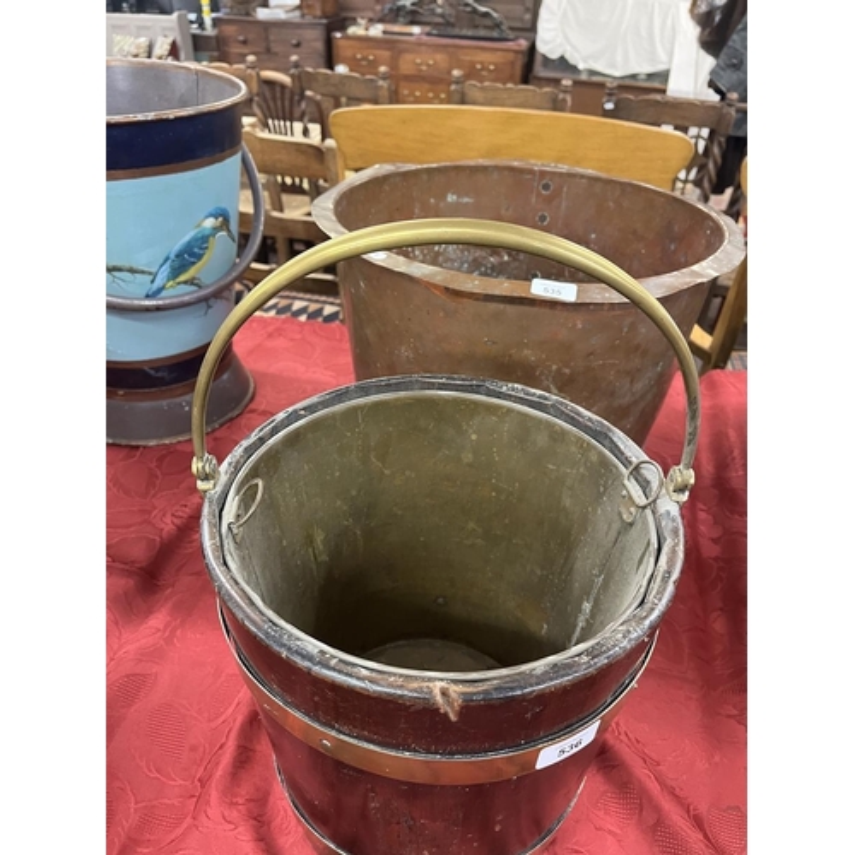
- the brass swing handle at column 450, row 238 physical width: 27.4 cm.
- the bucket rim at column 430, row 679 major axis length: 29.5 cm.
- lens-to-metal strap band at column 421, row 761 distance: 63.0 cm.
